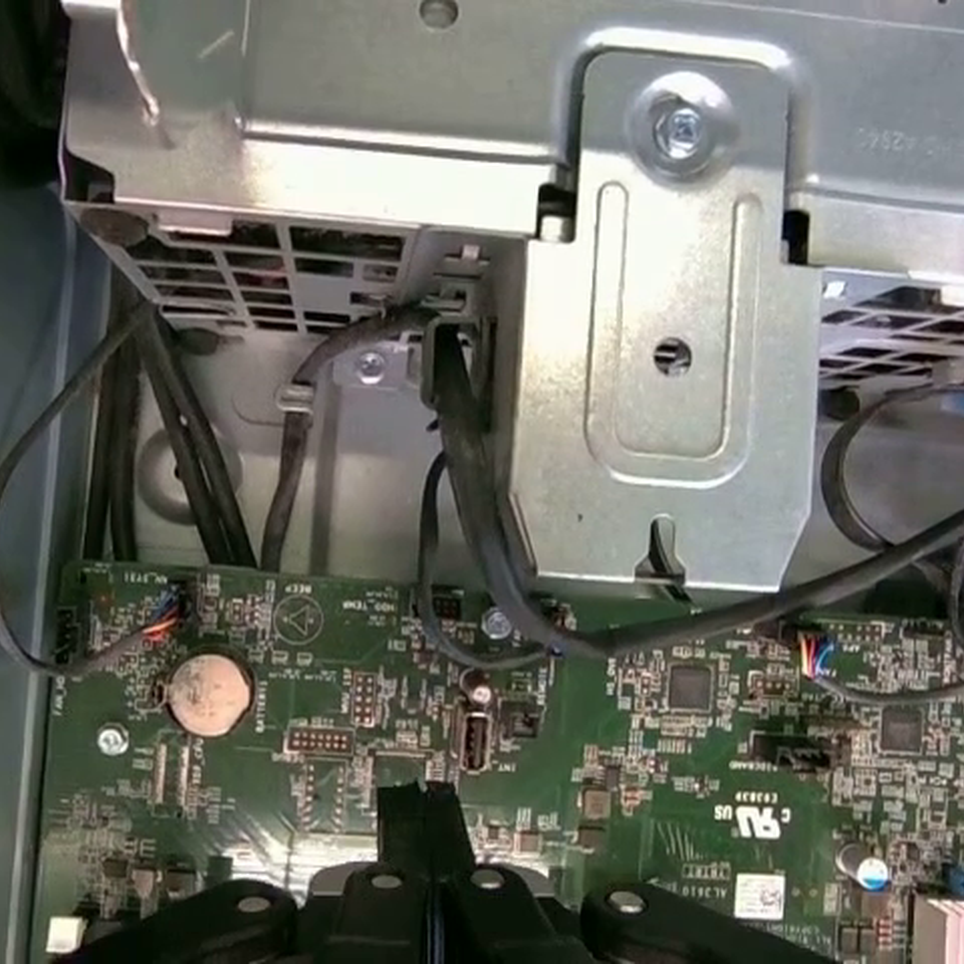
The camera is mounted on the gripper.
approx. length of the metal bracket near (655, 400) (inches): 3.0
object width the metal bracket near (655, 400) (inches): 1.9
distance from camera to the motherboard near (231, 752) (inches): 7.9
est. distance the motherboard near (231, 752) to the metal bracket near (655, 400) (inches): 5.4
